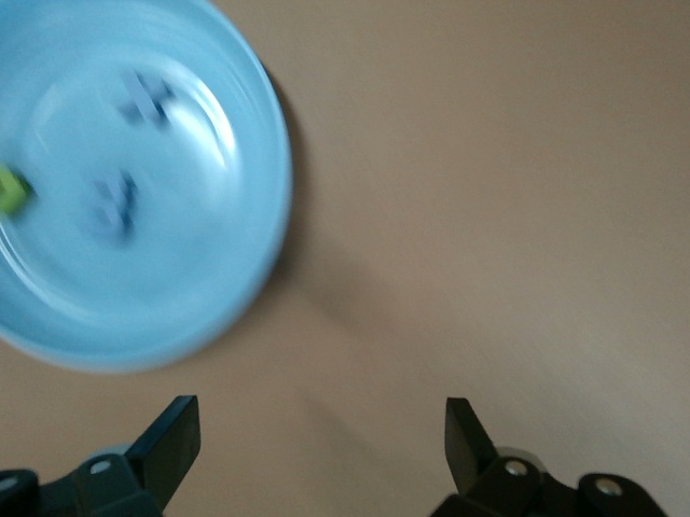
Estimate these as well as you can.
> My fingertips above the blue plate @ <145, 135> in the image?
No.
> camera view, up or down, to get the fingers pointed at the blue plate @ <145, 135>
In image space, the end effector points at the blue plate @ <145, 135> after moving up.
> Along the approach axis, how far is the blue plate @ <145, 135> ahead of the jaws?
Looking down the gripper's axis, the fingertips are behind the blue plate @ <145, 135> by 2.7 inches.
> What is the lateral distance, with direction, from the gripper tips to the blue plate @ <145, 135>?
Measured left/right from the fingertips, the blue plate @ <145, 135> sits 3.9 inches to the left.
